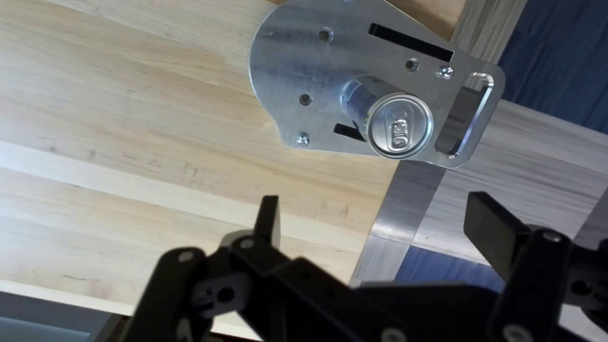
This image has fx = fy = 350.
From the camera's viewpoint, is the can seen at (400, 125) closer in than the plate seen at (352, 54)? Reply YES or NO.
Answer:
YES.
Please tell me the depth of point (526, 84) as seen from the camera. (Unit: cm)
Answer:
Maybe 114.0 cm.
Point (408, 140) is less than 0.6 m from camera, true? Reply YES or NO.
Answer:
YES.
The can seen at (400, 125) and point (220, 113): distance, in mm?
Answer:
I get 209 mm.
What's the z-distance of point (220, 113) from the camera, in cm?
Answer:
Roughly 39.3 cm.
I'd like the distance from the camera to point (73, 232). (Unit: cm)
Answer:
I'd say 44.1 cm.
